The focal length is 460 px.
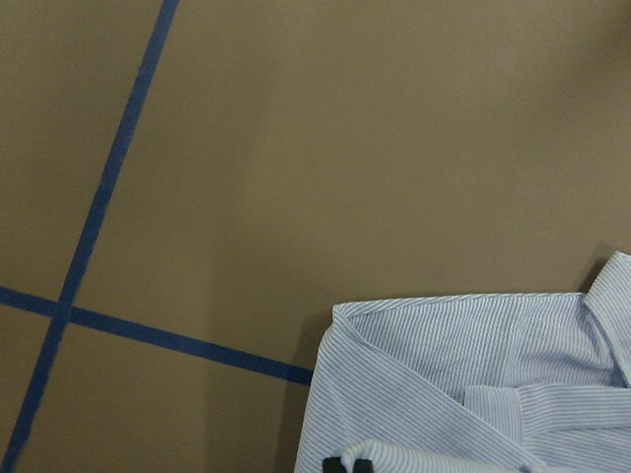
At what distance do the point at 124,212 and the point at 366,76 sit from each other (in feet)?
0.608

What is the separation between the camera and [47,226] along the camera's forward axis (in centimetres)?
28.4

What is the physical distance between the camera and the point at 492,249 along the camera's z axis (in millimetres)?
315

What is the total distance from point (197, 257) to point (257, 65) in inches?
5.34

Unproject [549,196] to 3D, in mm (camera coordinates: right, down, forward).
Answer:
(165, -30, 324)

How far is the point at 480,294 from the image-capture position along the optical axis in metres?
0.310

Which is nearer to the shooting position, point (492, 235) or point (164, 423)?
point (164, 423)

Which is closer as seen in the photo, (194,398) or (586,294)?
(194,398)

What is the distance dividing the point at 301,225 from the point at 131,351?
5.17 inches

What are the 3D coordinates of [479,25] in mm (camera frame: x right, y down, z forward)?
(119, -156, 332)

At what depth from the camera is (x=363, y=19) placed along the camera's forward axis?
0.323 meters

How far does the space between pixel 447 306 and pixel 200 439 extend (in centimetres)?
17.5

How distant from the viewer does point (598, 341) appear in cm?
30.2

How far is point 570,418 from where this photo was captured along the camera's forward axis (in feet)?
0.973

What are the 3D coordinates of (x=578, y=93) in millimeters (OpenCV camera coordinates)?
(192, -107, 335)

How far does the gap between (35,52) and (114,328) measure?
0.185 m

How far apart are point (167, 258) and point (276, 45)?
16.1cm

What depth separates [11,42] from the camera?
29.2cm

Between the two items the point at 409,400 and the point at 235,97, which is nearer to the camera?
the point at 409,400

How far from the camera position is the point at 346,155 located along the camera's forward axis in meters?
0.311

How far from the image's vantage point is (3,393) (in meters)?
0.271
